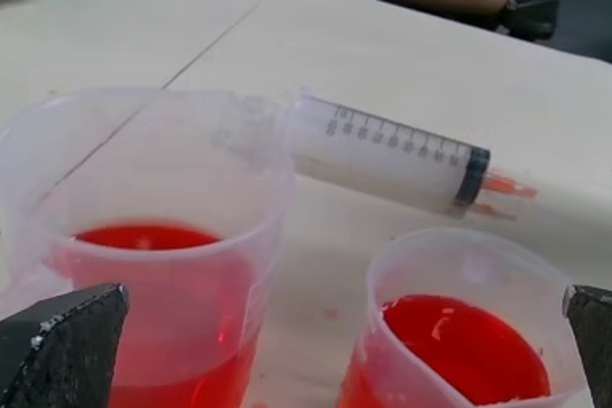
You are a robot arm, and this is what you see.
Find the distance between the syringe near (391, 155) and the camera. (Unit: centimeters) 38.5 cm
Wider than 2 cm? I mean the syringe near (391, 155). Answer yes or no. Yes
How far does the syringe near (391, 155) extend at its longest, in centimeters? 15.8 cm
